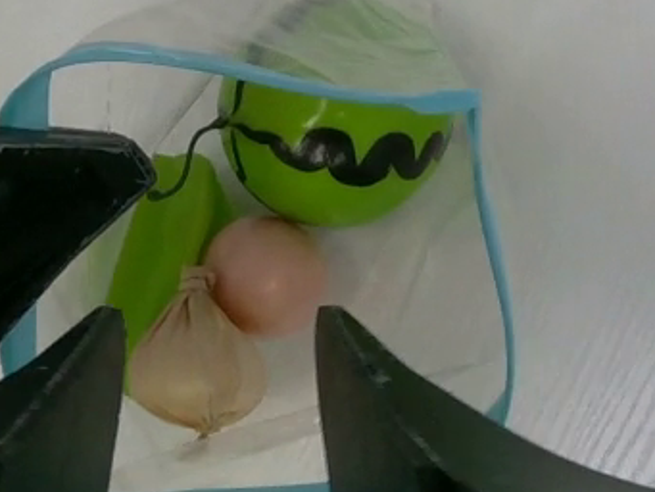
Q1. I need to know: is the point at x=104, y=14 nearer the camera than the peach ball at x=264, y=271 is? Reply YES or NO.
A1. NO.

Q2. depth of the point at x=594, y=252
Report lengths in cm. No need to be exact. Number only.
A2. 30

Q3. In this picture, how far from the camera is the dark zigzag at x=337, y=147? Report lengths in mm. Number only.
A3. 243

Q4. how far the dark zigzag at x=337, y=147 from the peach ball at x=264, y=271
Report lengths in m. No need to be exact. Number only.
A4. 0.05

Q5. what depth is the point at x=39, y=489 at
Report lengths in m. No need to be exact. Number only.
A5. 0.08

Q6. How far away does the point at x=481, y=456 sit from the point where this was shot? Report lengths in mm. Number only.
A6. 82

